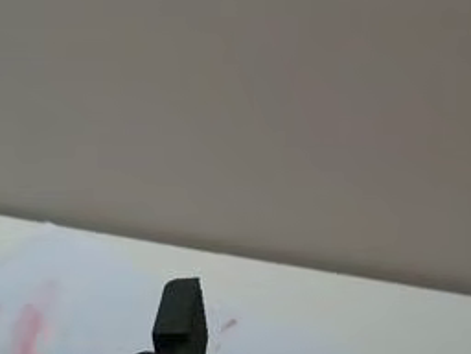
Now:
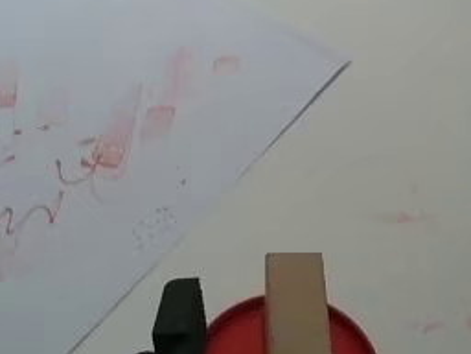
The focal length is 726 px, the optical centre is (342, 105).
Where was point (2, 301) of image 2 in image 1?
out of view
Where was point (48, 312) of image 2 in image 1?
out of view
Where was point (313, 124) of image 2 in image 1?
out of view
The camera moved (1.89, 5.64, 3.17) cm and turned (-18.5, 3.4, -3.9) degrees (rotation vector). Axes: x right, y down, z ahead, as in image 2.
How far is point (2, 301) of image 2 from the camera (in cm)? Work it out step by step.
In image 1: out of view, so can't triangulate
Depth by eye ≈ 26.4 cm
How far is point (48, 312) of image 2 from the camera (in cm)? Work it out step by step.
In image 1: out of view, so can't triangulate
Depth by eye ≈ 26.4 cm
